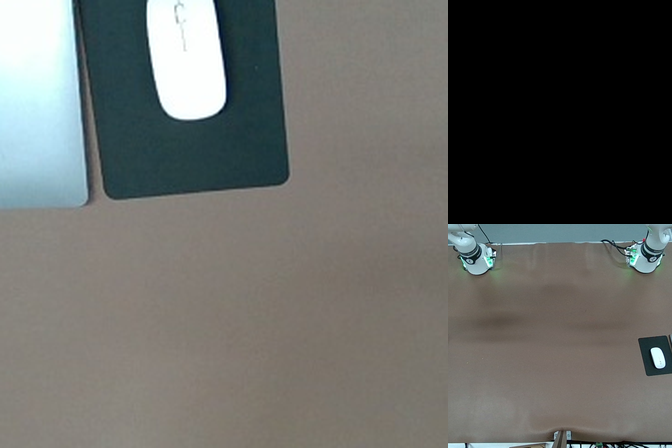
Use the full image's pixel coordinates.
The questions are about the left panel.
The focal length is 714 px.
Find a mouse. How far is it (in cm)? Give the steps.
Location: (186, 48)
Opposite edges: (151, 55), (220, 44)
Span in the image = √((220 − 151)² + (55 − 44)²) = 70 px
Actual span ≈ 5.8 cm
Distance = focal length × actual span / span in the image = 714 × 5.8 / 70 = 59.2 cm
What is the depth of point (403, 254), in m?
0.629
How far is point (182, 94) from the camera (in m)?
0.596
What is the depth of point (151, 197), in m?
0.628
